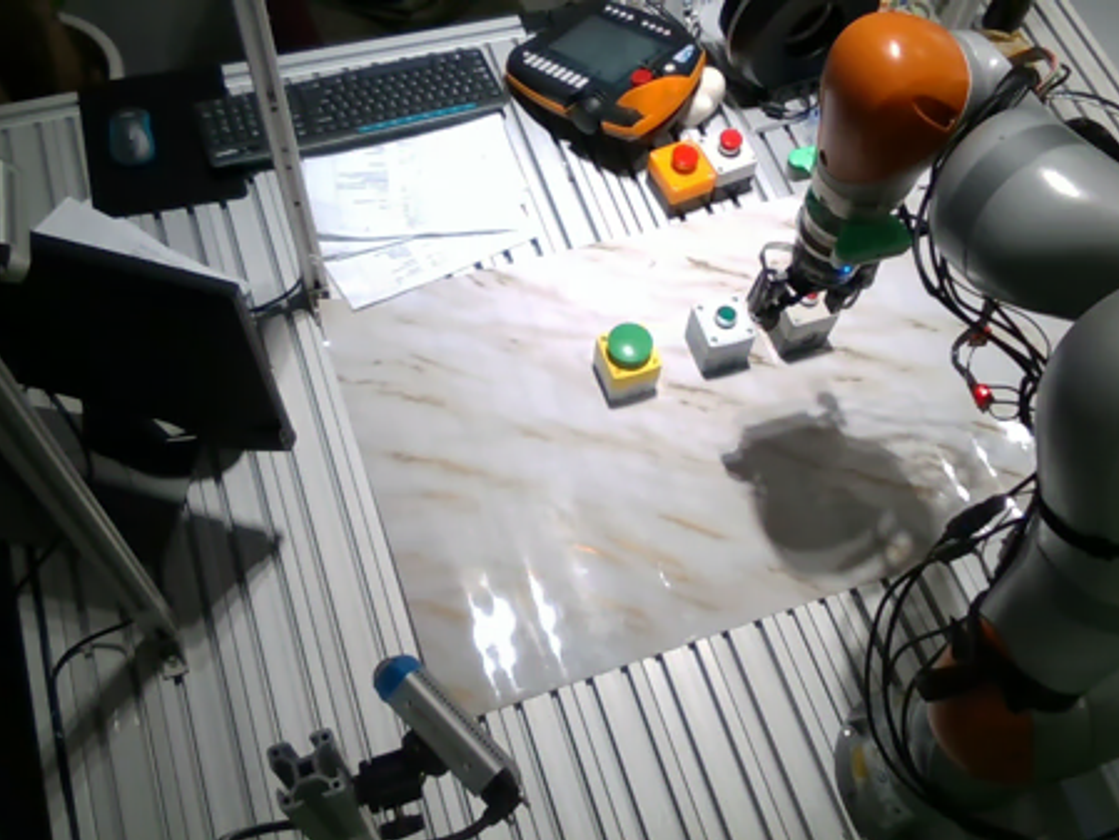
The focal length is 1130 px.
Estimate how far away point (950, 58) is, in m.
0.967
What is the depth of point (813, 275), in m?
1.217
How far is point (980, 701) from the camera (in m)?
0.944
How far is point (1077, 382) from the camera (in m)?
0.730
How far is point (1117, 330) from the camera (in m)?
0.721
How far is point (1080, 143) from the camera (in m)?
0.851
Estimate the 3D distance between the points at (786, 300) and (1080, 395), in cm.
56.9
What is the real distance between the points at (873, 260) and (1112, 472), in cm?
57.5
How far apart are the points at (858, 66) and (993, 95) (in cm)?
13.5
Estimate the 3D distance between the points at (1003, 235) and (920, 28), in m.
0.235
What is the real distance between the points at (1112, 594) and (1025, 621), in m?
0.085
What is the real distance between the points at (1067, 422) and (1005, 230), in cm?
17.5
